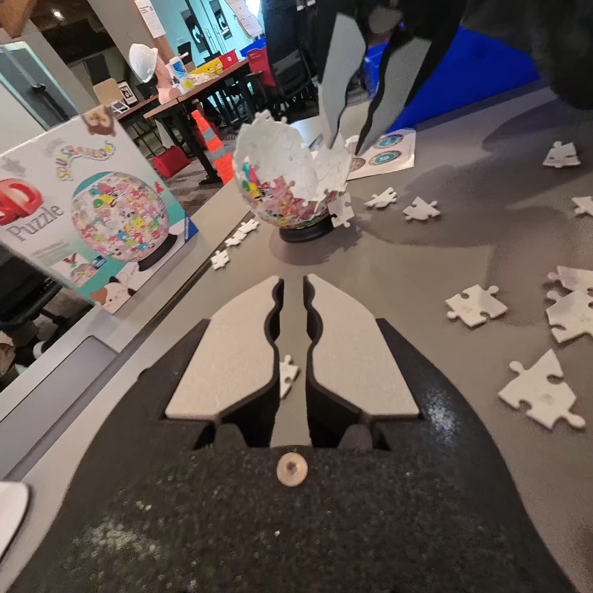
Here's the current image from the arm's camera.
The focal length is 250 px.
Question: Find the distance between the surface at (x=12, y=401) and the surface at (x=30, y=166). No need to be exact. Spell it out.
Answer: eleven inches

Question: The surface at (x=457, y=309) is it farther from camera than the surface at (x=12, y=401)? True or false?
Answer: false

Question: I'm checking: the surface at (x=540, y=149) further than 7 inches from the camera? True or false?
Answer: true

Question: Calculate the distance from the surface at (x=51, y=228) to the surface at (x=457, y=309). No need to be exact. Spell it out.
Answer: seventeen inches

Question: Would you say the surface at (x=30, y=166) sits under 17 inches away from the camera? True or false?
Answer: true

